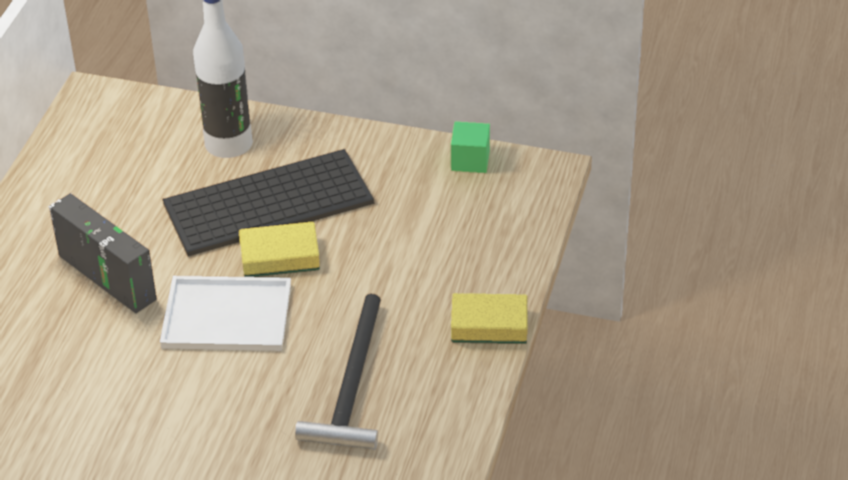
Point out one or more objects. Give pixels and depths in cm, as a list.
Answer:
- cube (470, 147): 306.7 cm

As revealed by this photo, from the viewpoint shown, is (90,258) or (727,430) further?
(727,430)

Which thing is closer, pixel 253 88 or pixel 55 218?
pixel 55 218

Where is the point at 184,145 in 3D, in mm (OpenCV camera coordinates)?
(-382, -151, 3164)

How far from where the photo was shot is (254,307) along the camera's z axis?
2.89m

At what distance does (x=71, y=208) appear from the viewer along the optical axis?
9.534 ft

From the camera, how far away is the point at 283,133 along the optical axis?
3181 millimetres

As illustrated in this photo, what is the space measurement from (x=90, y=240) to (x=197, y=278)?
16.8cm

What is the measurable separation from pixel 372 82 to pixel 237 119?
57.4 centimetres

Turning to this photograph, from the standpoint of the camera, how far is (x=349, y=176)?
307.6 centimetres

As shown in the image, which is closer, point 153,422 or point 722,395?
point 153,422

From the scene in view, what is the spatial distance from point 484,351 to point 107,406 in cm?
53.5

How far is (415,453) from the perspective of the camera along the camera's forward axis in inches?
105.74

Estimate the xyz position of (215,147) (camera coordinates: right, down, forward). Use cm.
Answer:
(-32.9, -14.6, 313.0)

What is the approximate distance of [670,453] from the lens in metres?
3.62

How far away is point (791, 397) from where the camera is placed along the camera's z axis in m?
3.72

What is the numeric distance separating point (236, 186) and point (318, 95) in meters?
0.65

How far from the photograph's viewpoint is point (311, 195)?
304.6 centimetres
